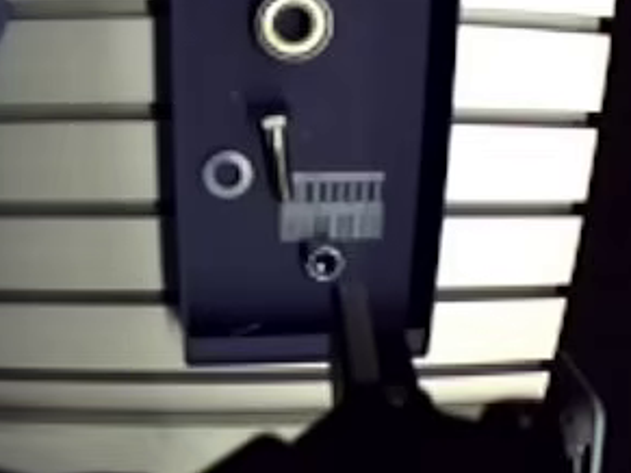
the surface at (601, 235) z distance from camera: 1.521 m.
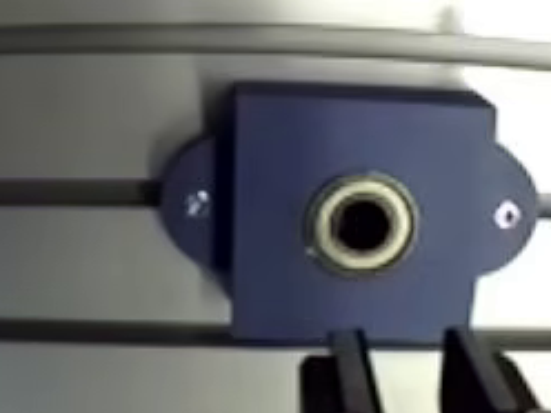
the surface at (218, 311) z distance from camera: 0.282 m.
